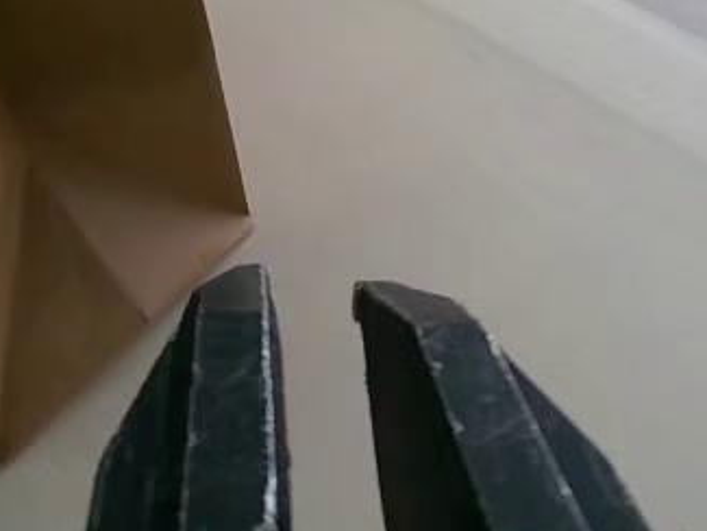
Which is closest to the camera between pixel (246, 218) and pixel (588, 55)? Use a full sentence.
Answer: From the camera's viewpoint, the closer of pixel (246, 218) and pixel (588, 55) is pixel (246, 218).
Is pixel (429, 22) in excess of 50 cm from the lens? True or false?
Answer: false
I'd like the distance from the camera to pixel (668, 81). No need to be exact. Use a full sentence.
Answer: From the lens, pixel (668, 81) is about 28 cm away.
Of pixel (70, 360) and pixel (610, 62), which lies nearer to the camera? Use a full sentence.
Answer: Of pixel (70, 360) and pixel (610, 62), the shallower in depth is pixel (70, 360).
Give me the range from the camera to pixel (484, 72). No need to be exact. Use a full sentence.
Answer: From where the picture was taken, pixel (484, 72) is about 28 cm away.
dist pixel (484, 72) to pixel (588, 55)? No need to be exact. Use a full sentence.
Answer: The Euclidean distance from pixel (484, 72) to pixel (588, 55) measures 4 cm.
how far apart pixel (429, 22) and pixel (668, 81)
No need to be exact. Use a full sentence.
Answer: distance from pixel (429, 22) to pixel (668, 81) is roughly 8 cm
